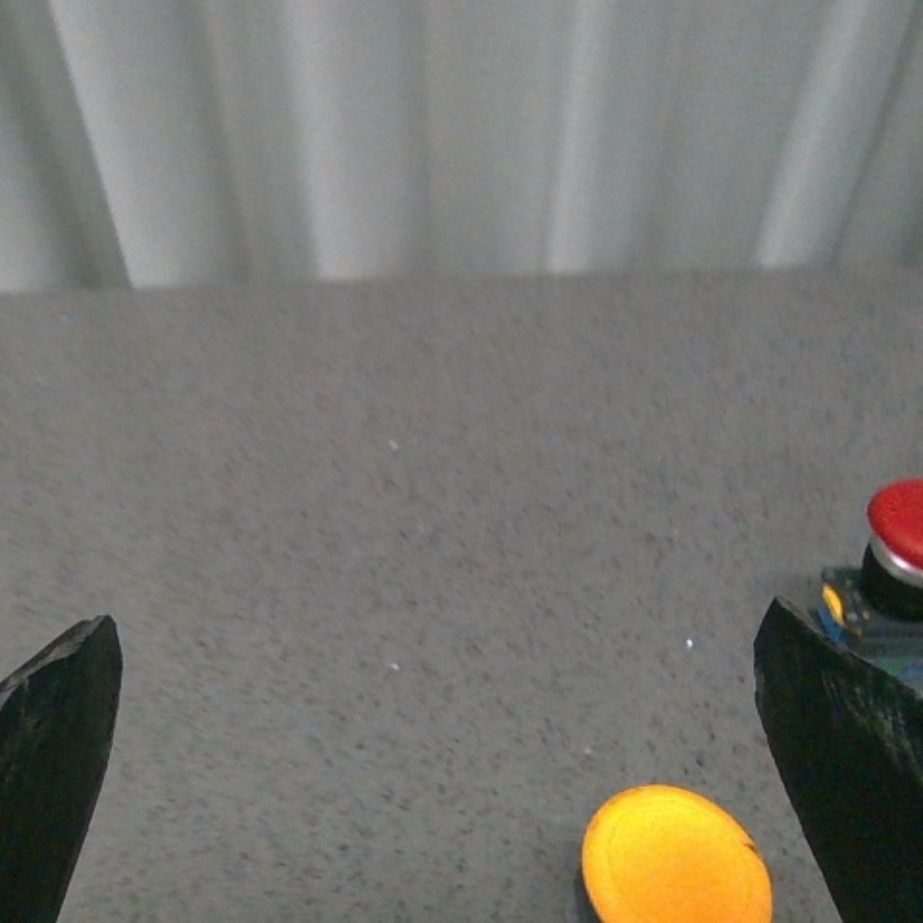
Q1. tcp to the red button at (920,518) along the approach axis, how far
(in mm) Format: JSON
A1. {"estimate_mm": 116}

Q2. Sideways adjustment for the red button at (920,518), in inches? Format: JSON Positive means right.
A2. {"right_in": 6.5}

